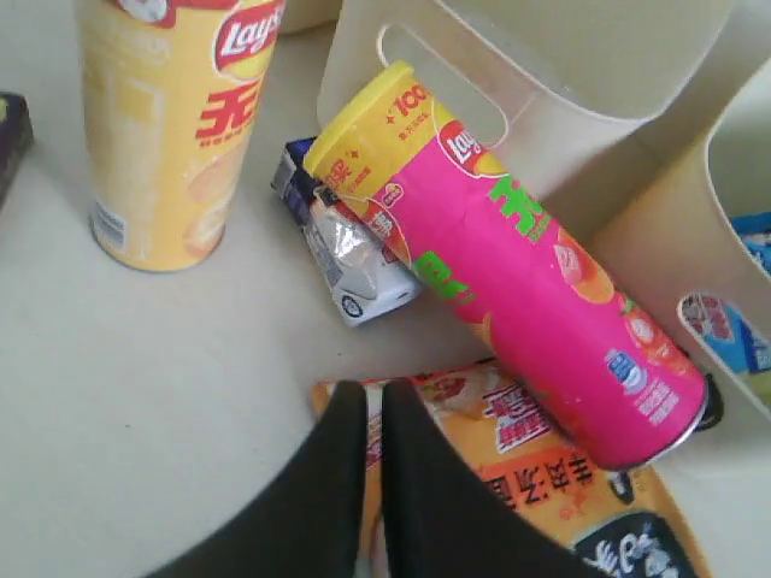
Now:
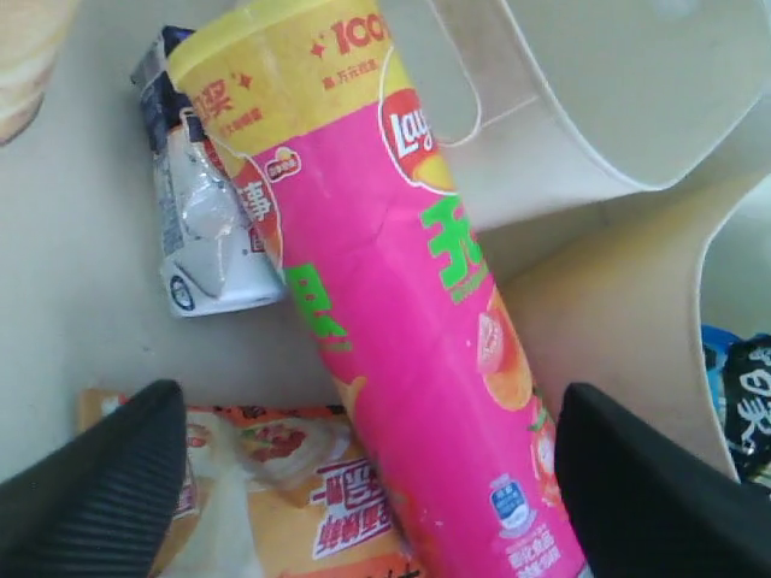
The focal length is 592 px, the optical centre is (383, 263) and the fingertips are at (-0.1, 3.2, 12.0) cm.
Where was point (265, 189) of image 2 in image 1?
[386, 214]
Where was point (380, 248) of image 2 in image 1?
[469, 223]
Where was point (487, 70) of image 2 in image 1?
[498, 89]
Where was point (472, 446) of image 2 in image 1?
[581, 335]
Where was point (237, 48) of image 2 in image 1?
[344, 137]
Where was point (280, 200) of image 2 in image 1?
[397, 217]
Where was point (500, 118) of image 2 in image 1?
[519, 115]
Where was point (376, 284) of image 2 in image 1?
[475, 248]
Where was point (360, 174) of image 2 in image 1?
[441, 182]
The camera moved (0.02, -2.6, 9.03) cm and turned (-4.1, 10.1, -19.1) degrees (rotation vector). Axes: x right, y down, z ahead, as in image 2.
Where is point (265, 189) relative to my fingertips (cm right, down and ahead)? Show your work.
In image 1: (386, 214)
Lens distortion: small
Corrected for the turn = (386, 214) rotated by (4.1, -10.1, 19.1) degrees = (306, 157)
Parallax in x = 306 − 265 = 41 px
Pixels from centre = 306 − 383 = -77 px
Depth = (focal length × move right − pixels from centre × move ahead) / parallax = (592 × 0.02 − (-77) × 9.03) / 41 = (11.84 − (-695.31)) / 41 = 707.15 / 41 = 17.2 cm
Right of the camera = (x − centre x) × depth / focal length = (265 − 383) × 17.2 / 592 = -3.4 cm
Down from the camera = (y − centre y) × depth / focal length = (189 − 263) × 17.2 / 592 = -2.1 cm
Offset = (right, down, depth) − fingertips = (-3.4, -2.1, 17.2) − (-0.1, 3.2, 12.0) = (-3.3, -5.3, 5.2) cm
Between the fingers? no
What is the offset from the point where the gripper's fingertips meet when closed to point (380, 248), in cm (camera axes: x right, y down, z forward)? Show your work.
In image 1: (469, 223)
Lens distortion: small
Corrected for the turn = (469, 223) rotated by (4.1, -10.1, 19.1) degrees = (381, 195)
Parallax in y = 195 − 248 = -53 px
Pixels from centre = 195 − 263 = -68 px
Depth = (focal length × move down − pixels from centre × move ahead) / parallax = (592 × (-2.6) − (-68) × 9.03) / (-53) = (-1539.2 − (-614.04)) / (-53) = -925.16 / (-53) = 17.5 cm
Right of the camera = (x − centre x) × depth / focal length = (380 − 383) × 17.5 / 592 = -0.1 cm
Down from the camera = (y − centre y) × depth / focal length = (248 − 263) × 17.5 / 592 = -0.4 cm
Offset = (right, down, depth) − fingertips = (-0.1, -0.4, 17.5) − (-0.1, 3.2, 12.0) = (0.0, -3.6, 5.5) cm
Between the fingers? no
